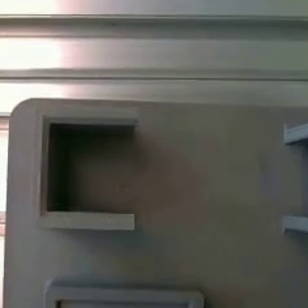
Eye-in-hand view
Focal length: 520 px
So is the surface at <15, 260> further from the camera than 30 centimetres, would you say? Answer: no
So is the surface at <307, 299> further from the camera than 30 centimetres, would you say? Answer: no
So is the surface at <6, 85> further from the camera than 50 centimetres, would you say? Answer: no
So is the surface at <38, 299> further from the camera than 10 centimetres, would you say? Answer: yes
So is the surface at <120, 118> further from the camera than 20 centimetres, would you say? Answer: no
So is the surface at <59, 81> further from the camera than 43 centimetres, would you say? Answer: no
